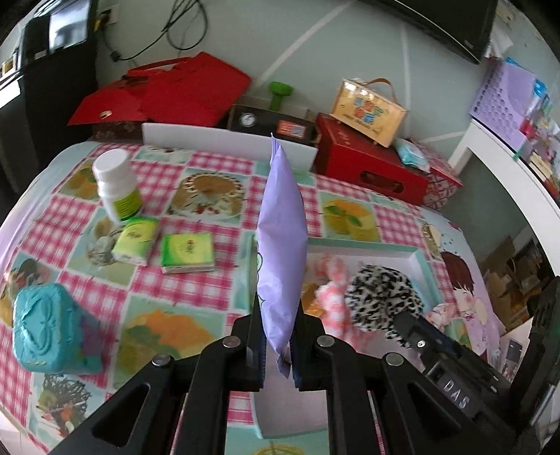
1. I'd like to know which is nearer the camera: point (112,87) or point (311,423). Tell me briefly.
Point (311,423), by the look of it.
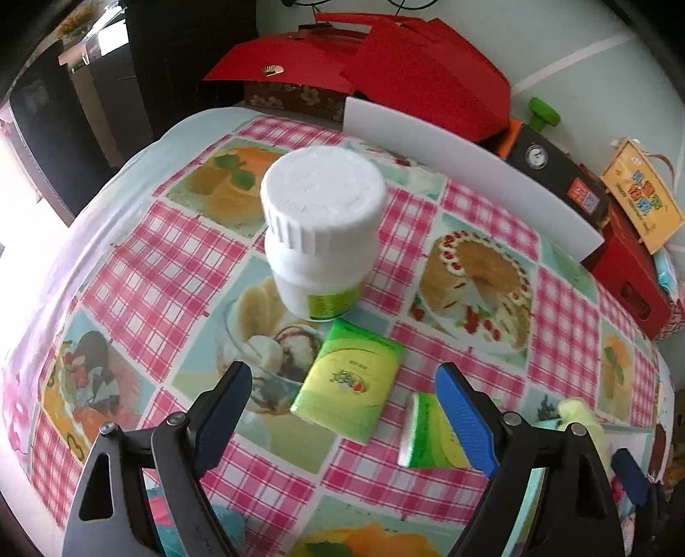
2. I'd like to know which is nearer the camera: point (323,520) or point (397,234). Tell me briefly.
Point (323,520), by the look of it.
